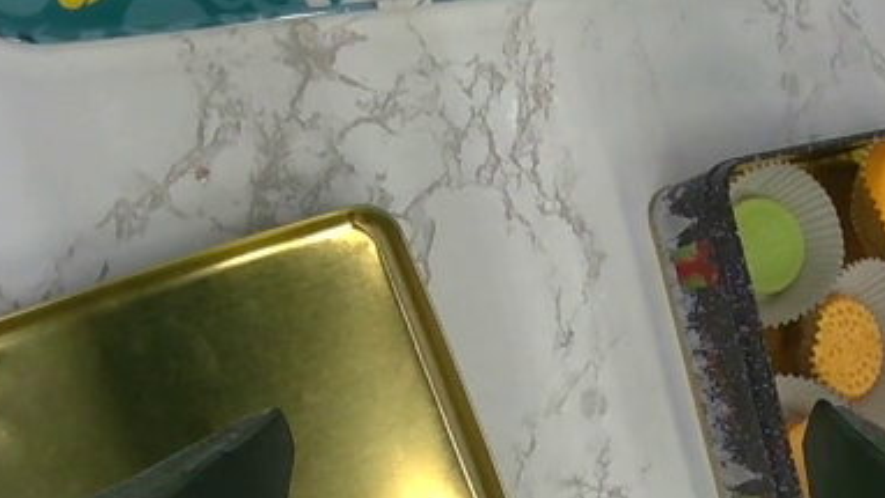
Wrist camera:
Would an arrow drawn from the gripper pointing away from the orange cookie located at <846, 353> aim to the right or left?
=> Left.
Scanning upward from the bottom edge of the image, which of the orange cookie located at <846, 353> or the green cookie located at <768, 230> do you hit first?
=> The orange cookie.
